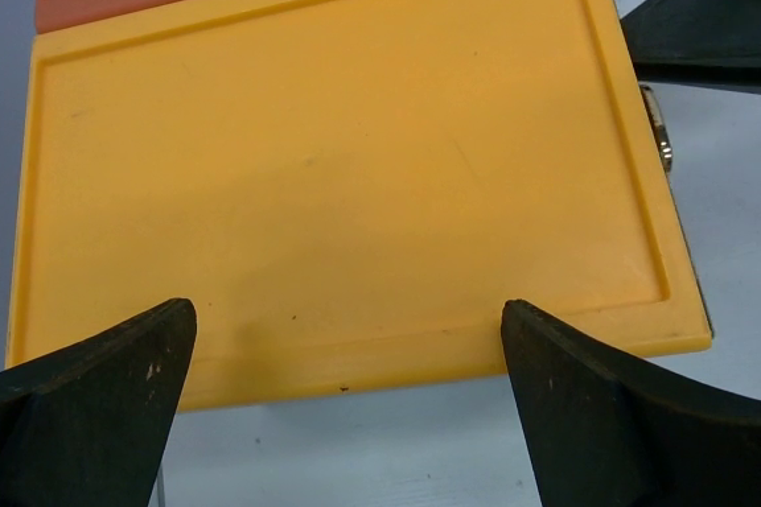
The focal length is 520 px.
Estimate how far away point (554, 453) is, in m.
0.110
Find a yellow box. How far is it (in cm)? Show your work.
Location: (353, 155)
Edge pixels: (20, 212), (650, 132)
Apparent size = sqrt((650 - 20)^2 + (212 - 132)^2) = 635 px
Actual size ≈ 22.9 cm
Distance = focal length * actual size / apparent size = 520 * 22.9 / 635 = 18.8 cm
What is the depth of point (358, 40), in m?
0.195
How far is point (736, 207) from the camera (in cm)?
36.8
